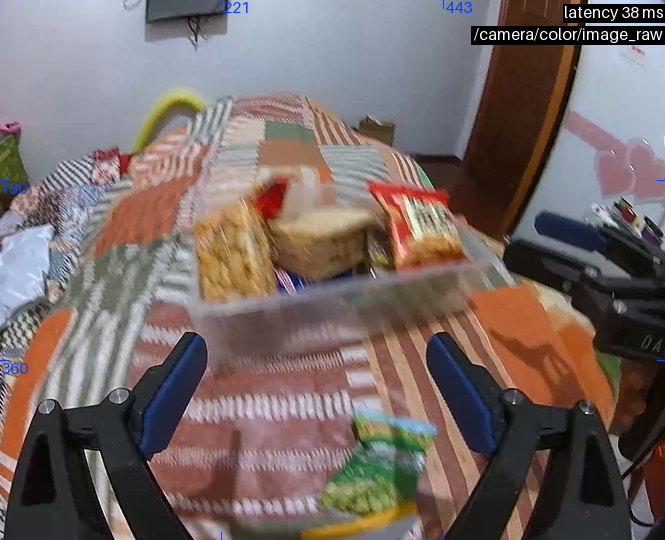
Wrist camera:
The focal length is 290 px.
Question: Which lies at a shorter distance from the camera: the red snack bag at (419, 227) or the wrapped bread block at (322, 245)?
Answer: the wrapped bread block

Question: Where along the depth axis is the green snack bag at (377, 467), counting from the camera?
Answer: approx. 5.7 inches

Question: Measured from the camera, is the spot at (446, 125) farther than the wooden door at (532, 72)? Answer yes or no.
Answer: yes

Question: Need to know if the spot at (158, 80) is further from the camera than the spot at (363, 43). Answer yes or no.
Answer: no

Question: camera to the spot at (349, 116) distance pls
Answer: approx. 64.2 inches

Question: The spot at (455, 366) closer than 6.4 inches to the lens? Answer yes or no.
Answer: yes

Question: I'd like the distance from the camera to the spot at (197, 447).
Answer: approx. 6.2 inches

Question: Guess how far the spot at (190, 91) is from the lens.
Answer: approx. 44.8 inches

